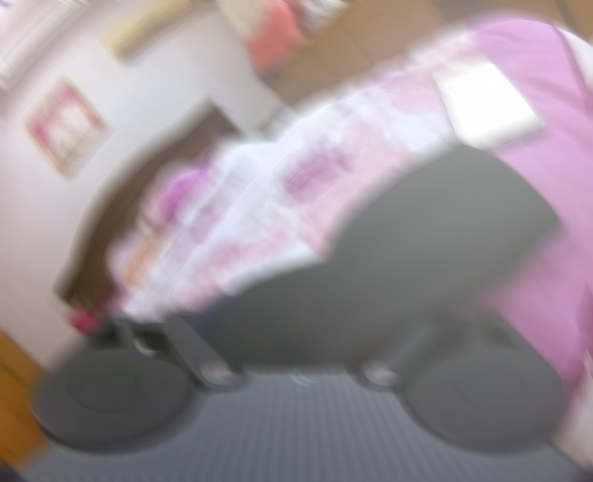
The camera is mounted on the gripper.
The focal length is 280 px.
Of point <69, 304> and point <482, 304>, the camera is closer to point <482, 304>.
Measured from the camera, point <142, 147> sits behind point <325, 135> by 1.463 m.
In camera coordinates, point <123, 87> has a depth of 1.715 m.
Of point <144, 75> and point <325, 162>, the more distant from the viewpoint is point <144, 75>.
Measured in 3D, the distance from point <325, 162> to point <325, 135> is 0.093 m.
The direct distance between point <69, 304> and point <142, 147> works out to 1.484 m.
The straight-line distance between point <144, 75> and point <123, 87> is 0.203 m.
